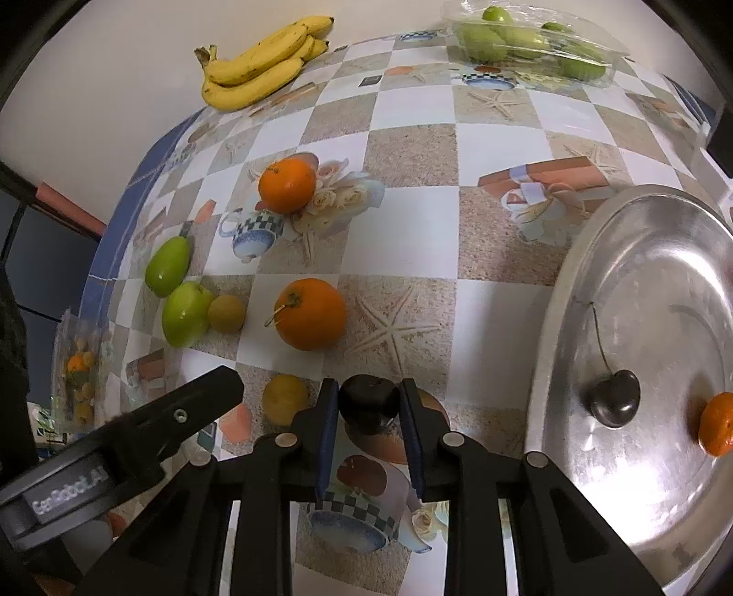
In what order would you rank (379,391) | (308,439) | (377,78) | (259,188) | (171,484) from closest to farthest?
(171,484) < (308,439) < (379,391) < (259,188) < (377,78)

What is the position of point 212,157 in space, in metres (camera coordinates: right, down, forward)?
(-0.182, -0.189, 0.262)

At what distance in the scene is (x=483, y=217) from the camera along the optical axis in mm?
138

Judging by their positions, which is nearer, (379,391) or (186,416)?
(186,416)

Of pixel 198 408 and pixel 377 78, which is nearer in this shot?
pixel 198 408

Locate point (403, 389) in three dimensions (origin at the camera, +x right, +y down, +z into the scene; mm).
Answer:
(15, 30, 111)

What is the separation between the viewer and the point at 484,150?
0.147 m

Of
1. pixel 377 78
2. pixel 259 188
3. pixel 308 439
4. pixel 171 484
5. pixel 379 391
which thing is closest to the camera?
pixel 171 484

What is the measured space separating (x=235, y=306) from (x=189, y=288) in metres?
0.041

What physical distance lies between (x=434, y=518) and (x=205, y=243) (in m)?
0.263

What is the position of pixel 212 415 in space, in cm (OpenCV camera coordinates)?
(-6.1, 4.0, 9.6)

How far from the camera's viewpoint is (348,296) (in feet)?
0.505

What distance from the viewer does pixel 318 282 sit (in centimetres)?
13.4

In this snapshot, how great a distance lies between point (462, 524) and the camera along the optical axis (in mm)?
46

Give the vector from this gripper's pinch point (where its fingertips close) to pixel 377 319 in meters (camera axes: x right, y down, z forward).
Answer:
(0.005, -0.034, 0.016)

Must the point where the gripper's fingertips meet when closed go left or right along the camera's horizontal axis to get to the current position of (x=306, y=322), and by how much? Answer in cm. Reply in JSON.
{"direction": "left", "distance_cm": 2.7}

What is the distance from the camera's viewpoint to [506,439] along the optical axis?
10.8 cm

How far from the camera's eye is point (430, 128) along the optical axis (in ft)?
0.541

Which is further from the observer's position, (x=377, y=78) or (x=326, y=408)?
(x=377, y=78)

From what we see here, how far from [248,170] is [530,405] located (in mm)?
276

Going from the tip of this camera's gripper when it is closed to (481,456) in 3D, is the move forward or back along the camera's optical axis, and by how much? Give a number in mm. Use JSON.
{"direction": "back", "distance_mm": 62}

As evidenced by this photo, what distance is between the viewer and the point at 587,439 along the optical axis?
9.1cm

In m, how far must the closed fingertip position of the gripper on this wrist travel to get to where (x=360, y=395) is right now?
0.015

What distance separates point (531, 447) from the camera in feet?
0.257

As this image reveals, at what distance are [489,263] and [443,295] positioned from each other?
3.0cm

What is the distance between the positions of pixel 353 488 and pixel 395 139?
0.724 ft
